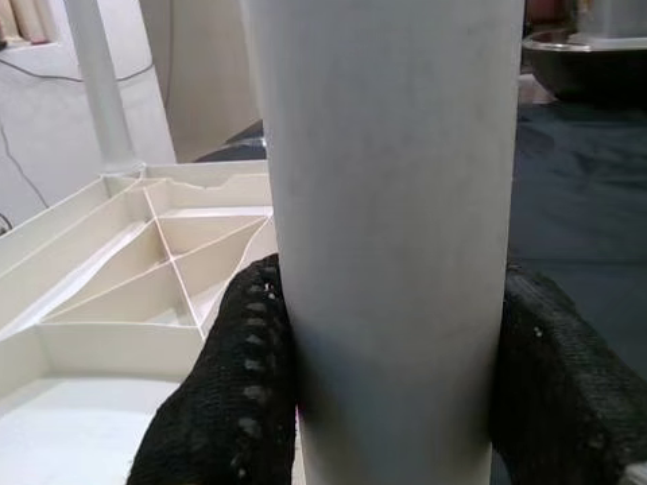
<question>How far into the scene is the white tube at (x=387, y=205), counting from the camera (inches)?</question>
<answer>I'd say 2.5 inches.</answer>
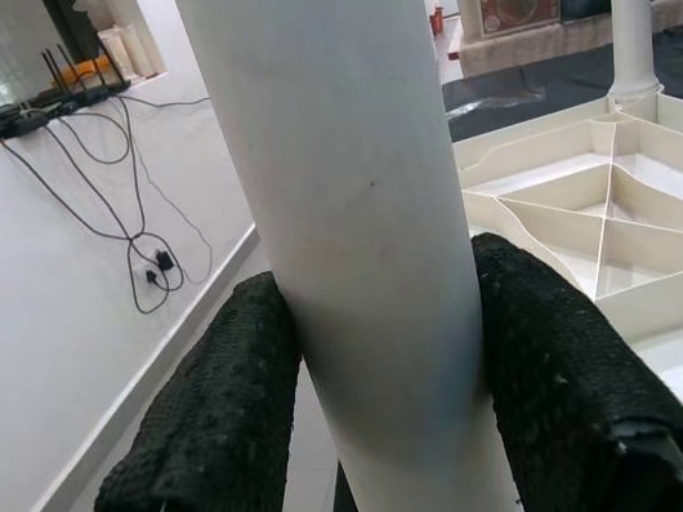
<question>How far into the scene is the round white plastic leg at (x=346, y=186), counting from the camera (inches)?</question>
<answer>I'd say 2.7 inches.</answer>
